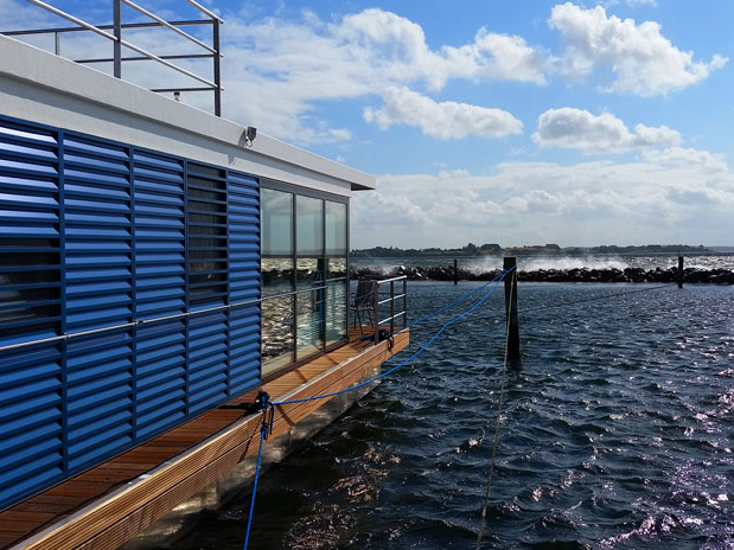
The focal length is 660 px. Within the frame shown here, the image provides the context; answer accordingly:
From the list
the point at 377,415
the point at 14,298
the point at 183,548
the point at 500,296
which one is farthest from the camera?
the point at 500,296

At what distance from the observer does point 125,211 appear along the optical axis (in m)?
5.27

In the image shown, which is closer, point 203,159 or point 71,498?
point 71,498

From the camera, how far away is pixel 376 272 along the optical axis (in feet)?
208

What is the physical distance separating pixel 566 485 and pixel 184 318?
450 centimetres

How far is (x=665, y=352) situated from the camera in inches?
612

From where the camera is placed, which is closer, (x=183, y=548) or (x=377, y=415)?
(x=183, y=548)

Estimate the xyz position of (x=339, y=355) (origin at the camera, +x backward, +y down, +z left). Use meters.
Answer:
(-9.22, 1.12, 0.38)

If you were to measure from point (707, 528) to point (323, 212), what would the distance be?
595 cm

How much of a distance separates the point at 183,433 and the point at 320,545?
157cm

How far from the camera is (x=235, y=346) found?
6.99 m

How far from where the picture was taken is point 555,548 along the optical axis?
5.84m

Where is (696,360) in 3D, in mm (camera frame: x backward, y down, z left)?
(-14270, 1883, -7218)

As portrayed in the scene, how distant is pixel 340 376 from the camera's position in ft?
27.2

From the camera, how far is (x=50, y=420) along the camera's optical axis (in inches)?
176

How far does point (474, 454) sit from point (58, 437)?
526 centimetres

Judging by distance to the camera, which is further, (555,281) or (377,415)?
(555,281)

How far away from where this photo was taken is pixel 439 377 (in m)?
13.0

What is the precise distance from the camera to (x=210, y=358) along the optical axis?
6.48 m

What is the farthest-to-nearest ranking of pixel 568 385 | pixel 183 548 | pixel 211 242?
1. pixel 568 385
2. pixel 211 242
3. pixel 183 548

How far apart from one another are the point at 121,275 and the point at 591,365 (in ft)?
37.3

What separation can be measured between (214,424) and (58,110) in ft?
9.68
